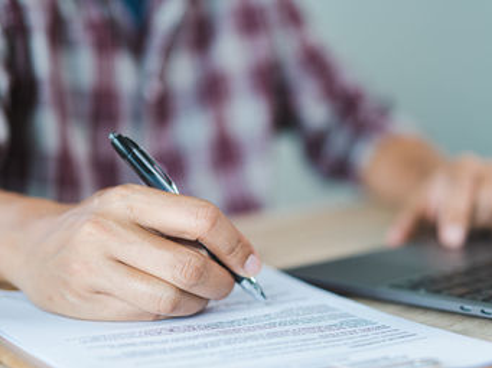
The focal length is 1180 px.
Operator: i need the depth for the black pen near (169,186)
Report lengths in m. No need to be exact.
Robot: It's about 0.78 m away.
